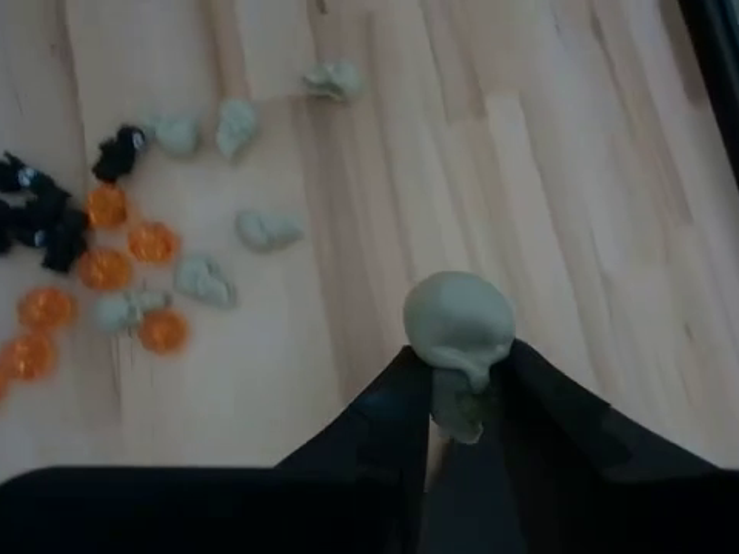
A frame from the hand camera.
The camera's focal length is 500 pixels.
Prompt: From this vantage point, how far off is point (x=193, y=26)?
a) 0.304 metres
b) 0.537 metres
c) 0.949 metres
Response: a) 0.304 metres

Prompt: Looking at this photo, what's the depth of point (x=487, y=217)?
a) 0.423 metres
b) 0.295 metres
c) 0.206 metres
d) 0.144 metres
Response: b) 0.295 metres

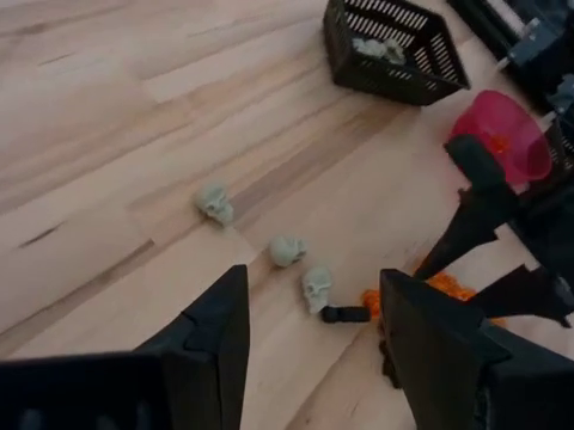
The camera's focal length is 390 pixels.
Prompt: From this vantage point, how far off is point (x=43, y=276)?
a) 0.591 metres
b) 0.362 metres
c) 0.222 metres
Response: c) 0.222 metres

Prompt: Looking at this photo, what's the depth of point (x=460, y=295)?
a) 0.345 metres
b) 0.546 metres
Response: a) 0.345 metres

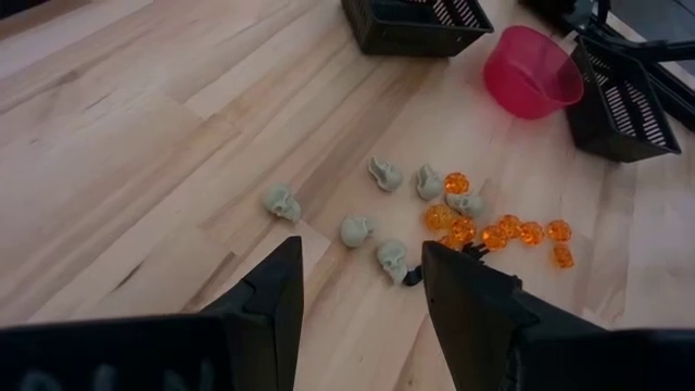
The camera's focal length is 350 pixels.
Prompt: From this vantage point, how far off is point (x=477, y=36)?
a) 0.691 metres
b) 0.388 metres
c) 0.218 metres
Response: b) 0.388 metres

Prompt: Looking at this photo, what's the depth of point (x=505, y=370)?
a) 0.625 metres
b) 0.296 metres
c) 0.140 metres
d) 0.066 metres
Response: d) 0.066 metres

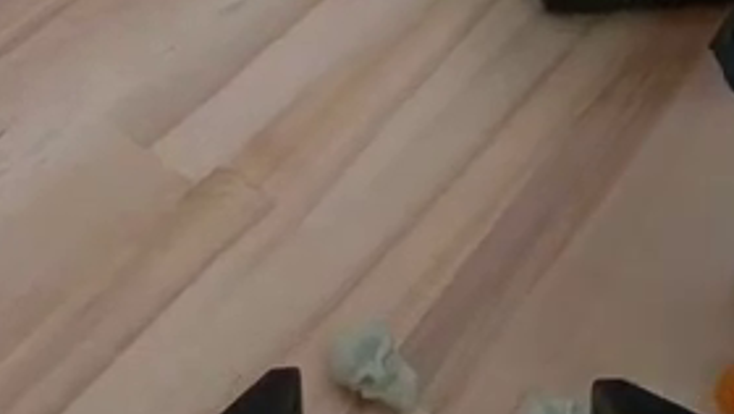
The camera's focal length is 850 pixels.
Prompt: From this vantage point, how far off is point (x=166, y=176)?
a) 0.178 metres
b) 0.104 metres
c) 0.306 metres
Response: c) 0.306 metres

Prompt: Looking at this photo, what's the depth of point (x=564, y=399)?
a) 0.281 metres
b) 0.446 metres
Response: a) 0.281 metres

